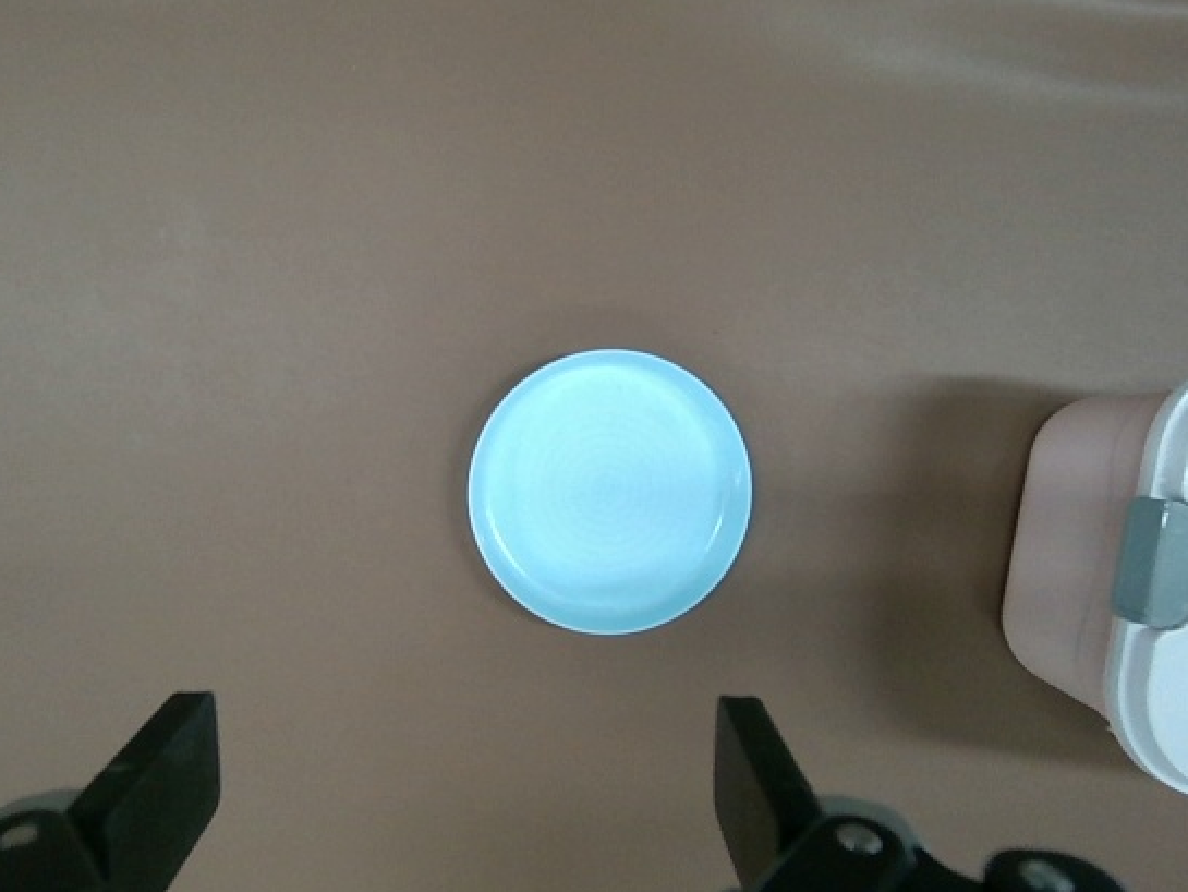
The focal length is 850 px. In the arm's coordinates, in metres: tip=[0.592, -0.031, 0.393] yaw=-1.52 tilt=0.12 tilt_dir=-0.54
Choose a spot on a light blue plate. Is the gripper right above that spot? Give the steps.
Light blue plate: at (611, 489)
Going straight down, the gripper lands at: (465, 524)
Gap right in the picture ≈ 0.098 m
Gap up in the picture ≈ 0.022 m
Picture right, in the arm's axes = (cos(yaw), sin(yaw)) = (cos(-1.52), sin(-1.52)) = (0.051, -0.999)
Picture up, in the arm's axes = (-sin(yaw), cos(yaw)) = (0.999, 0.051)
Move = gap right · picture right + gap up · picture up = 0.098 · (0.051, -0.999) + 0.022 · (0.999, 0.051) = (0.027, -0.097) m
New position = tip + move = (0.592, -0.031) + (0.027, -0.097) = (0.619, -0.128) m
Length of the move = √(0.027² + (-0.097)²) = 0.101 m
Lined up (within 0.02 m)? 0.101 ≥ 0.02, so no
